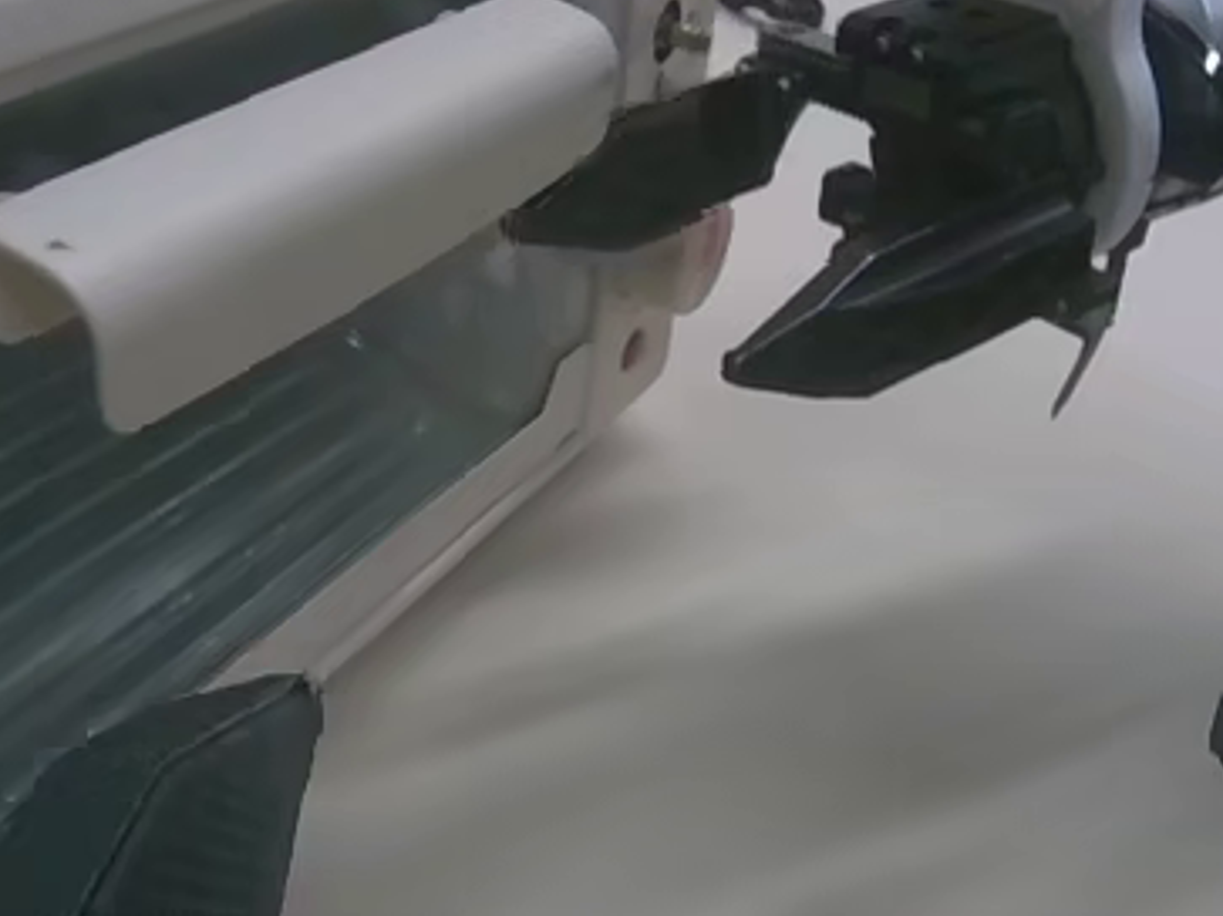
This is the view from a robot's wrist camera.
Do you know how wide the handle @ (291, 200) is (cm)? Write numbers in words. three centimetres
